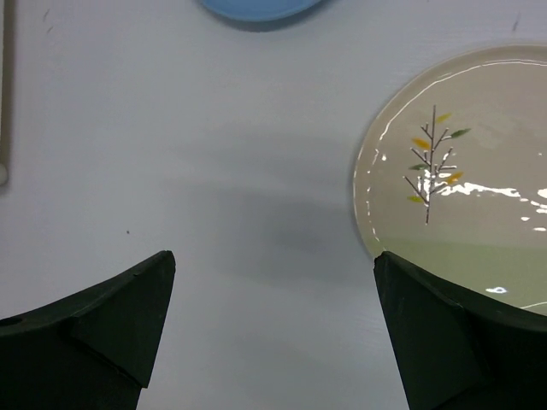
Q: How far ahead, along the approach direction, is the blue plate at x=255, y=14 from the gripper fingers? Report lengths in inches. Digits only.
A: 9.4
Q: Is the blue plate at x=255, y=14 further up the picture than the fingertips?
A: yes
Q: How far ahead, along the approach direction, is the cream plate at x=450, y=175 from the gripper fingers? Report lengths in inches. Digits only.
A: 4.3
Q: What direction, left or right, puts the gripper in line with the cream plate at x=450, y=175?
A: right
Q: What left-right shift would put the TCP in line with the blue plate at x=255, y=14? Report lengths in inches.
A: left: 0.6
